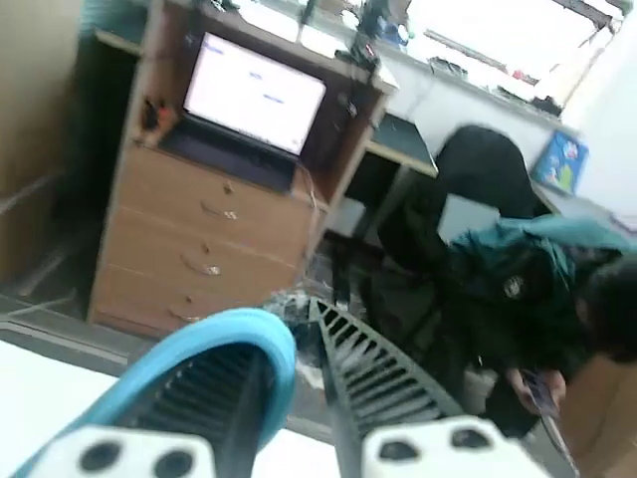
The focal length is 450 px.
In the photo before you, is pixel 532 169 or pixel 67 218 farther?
pixel 532 169

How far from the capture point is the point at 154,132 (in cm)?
111.0

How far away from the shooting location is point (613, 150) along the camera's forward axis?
7.517 ft

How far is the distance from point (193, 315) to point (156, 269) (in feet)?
0.585

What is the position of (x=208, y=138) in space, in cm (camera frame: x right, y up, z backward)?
(-32.0, 26.9, -120.3)

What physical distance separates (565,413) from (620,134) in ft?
4.654

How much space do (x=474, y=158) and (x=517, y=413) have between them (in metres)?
1.058

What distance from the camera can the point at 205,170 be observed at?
1.086m

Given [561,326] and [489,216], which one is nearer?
[561,326]

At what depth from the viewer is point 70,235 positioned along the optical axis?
1.567 meters

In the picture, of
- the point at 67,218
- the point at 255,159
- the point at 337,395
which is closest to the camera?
the point at 337,395

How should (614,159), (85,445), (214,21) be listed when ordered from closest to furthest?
(85,445) < (214,21) < (614,159)

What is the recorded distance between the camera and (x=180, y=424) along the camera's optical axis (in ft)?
0.278

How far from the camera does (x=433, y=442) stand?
0.075 m

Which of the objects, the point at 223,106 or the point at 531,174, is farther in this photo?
the point at 531,174

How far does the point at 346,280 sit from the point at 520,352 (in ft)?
3.022

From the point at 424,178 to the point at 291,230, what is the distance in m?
0.913

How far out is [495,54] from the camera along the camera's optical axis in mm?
2164

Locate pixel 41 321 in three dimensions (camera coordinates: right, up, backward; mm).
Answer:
(-794, -227, -1245)

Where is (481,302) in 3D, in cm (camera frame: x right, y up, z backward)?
(47.4, -19.4, -138.7)

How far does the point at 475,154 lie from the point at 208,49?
1.239 metres

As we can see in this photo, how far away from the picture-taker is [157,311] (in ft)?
4.261

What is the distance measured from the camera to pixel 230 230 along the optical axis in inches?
46.21
